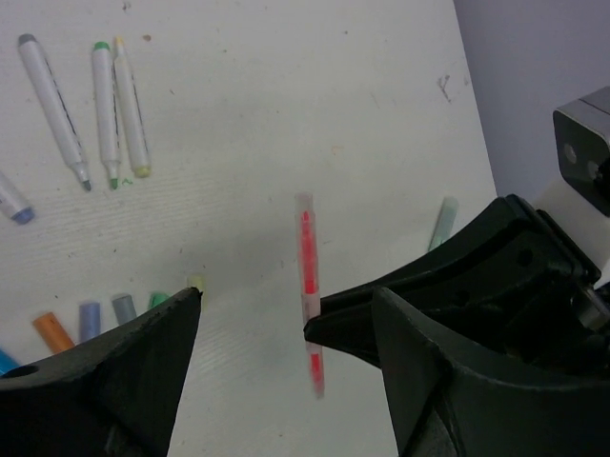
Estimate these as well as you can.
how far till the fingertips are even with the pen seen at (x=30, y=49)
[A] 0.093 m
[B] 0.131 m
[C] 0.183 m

[C]

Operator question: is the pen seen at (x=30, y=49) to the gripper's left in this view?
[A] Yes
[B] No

[A]

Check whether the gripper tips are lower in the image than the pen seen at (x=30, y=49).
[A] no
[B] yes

[B]

